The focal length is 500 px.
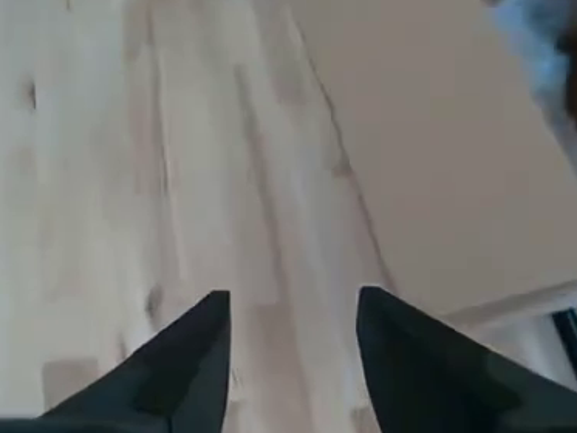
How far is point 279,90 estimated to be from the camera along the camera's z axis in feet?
1.99

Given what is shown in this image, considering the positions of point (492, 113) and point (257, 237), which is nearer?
point (492, 113)

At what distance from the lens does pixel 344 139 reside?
0.30 meters

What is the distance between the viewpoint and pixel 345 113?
1.005ft

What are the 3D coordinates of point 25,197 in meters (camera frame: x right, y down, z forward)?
(-0.246, -0.018, 0.452)

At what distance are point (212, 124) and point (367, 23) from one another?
26.6cm

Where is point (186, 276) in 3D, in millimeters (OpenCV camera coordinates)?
(-97, 57, 471)

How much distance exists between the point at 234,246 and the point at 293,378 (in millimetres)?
138

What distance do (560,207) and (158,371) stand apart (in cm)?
27.5

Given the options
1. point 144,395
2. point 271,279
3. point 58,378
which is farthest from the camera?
point 271,279

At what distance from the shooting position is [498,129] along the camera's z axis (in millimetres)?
301

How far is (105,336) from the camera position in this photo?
423mm

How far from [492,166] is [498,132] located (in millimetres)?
23

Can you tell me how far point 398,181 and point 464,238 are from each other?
4.8 cm

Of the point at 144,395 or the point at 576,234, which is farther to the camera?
the point at 576,234

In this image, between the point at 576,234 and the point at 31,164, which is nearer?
the point at 576,234

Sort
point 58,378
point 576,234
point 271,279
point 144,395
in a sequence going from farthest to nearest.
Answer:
point 271,279, point 58,378, point 576,234, point 144,395

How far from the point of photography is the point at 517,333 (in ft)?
1.84

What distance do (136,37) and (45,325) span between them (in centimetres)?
34.2

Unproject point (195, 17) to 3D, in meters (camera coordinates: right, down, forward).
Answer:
(-0.115, -0.244, 0.614)

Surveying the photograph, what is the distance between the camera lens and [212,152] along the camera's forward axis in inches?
21.24

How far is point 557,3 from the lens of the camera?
457 mm

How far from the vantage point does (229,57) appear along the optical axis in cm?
60.5
